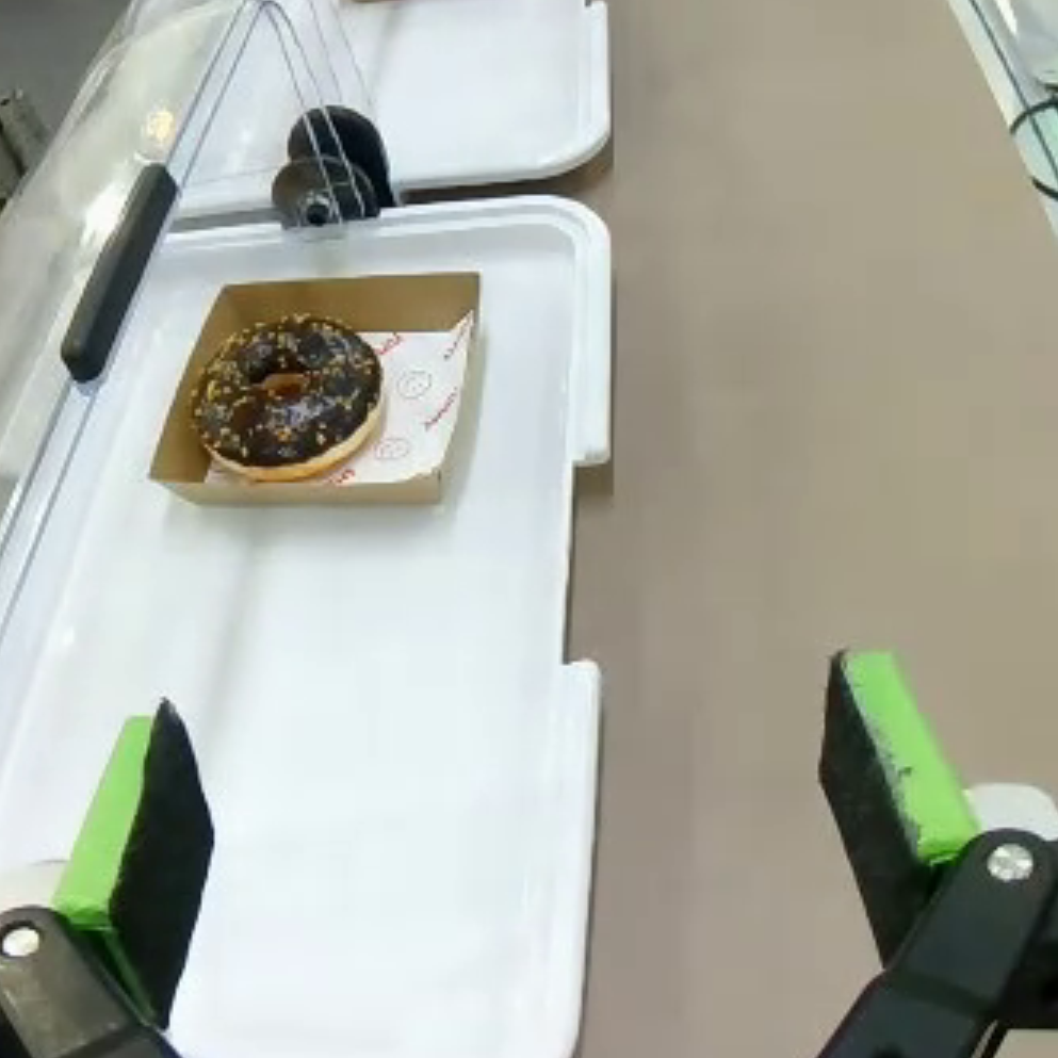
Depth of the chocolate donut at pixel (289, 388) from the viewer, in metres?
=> Around 0.551m.
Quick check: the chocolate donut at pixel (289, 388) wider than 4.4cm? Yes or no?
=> Yes.
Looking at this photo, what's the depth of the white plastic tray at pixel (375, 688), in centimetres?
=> Around 45.8cm.
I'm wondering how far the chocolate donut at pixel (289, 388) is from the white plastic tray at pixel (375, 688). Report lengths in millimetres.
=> Around 158mm.
